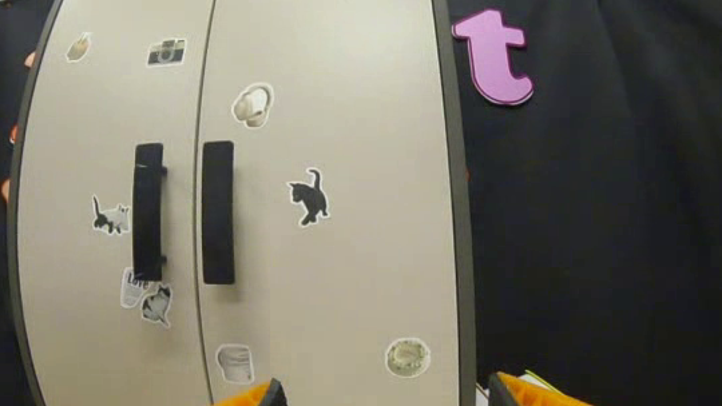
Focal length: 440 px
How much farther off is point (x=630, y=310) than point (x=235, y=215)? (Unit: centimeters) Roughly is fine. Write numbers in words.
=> Thirty-six centimetres.
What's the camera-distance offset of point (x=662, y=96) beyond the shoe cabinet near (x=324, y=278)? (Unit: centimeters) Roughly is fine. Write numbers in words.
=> Thirty-six centimetres.
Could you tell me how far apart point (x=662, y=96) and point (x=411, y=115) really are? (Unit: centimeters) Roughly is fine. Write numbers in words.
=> Seventy-three centimetres.
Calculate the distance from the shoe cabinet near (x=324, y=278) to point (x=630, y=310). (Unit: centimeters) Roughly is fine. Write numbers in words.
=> Seventy-four centimetres.
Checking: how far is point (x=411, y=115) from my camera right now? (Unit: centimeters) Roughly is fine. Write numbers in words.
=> Forty-two centimetres.
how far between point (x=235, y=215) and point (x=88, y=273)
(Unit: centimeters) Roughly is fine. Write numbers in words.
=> Twenty centimetres.
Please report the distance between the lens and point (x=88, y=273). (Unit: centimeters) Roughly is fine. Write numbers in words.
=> Forty-one centimetres.
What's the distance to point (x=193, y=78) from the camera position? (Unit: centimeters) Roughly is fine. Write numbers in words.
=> Forty-three centimetres.
